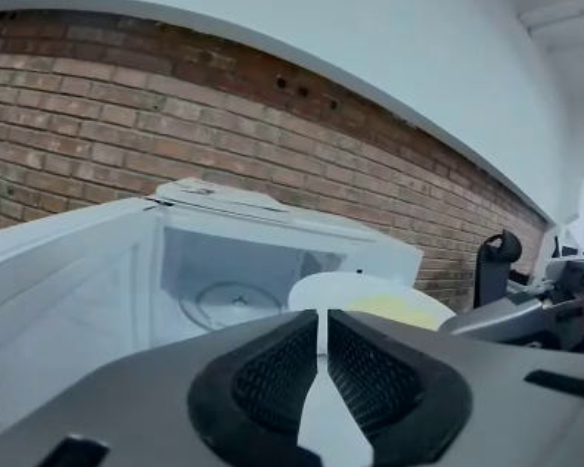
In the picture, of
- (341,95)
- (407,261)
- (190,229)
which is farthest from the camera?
(341,95)

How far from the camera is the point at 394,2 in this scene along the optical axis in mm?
478

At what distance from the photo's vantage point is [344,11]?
0.461 metres

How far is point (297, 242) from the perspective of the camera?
334 mm

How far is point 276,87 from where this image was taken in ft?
2.023

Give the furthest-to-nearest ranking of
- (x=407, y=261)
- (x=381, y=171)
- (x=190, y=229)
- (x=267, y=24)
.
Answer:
(x=381, y=171), (x=267, y=24), (x=407, y=261), (x=190, y=229)

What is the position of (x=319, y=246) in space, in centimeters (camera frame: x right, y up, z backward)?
(4.2, -2.1, -34.6)

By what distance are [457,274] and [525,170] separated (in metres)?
0.877

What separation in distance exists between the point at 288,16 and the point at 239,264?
68.3 centimetres

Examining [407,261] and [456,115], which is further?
[456,115]

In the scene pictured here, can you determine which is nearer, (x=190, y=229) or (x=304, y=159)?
(x=190, y=229)

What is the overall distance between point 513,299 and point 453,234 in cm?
119.1

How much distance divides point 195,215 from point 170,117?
478 mm

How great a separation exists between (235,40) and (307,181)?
0.498 meters

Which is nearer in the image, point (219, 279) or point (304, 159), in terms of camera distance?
point (219, 279)

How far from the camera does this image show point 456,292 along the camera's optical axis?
1.202 m

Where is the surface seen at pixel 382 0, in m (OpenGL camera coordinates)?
(0.288, 0.786, -0.470)

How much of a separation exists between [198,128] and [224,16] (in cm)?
31.9

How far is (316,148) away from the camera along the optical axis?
70.8cm

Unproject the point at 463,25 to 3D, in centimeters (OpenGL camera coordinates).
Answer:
(77.5, 94.3, -57.0)

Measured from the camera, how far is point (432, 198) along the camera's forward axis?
926 mm

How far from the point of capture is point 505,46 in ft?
2.196

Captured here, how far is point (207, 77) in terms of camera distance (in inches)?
21.88
